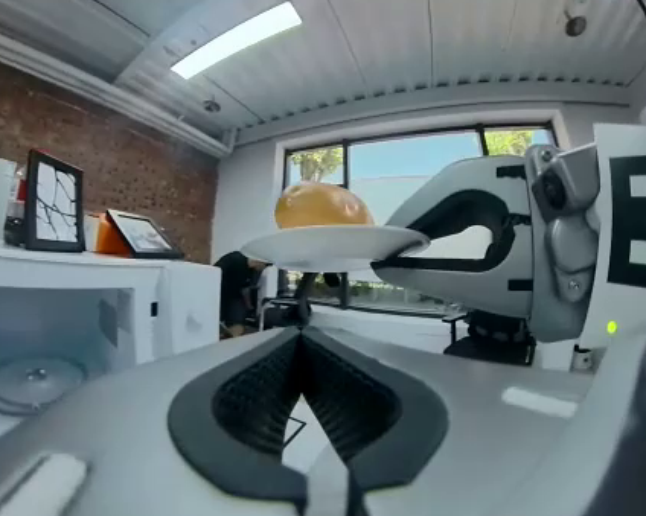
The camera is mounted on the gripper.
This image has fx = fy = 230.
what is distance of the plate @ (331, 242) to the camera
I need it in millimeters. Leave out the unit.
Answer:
130
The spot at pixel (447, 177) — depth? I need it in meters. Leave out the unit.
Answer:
0.129
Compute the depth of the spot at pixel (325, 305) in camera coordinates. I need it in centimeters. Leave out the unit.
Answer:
303.7
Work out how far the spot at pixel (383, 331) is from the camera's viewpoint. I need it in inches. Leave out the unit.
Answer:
98.7
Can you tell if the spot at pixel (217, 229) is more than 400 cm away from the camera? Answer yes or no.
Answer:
no
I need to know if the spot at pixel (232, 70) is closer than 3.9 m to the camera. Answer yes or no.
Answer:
yes
